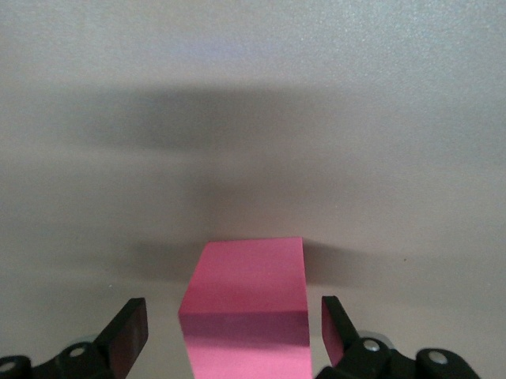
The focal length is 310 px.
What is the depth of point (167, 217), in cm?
18.6
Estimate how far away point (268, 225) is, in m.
0.179
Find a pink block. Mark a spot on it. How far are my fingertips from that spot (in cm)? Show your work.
Where the fingertips would meet: pixel (234, 302), depth ~ 16.4 cm
Pink block: pixel (243, 311), depth ~ 12.5 cm
Ahead = object depth - fingertip depth = 12.5 - 16.4 = -3.9 cm
Right of the fingertips ~ 0.6 cm
Down from the fingertips ~ -1.0 cm
Straight-line distance = sqrt(ahead**2 + right**2 + down**2) = sqrt((-3.9)**2 + 0.6**2 + (-1.0)**2) = 4.1 cm
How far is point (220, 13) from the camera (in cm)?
14.1
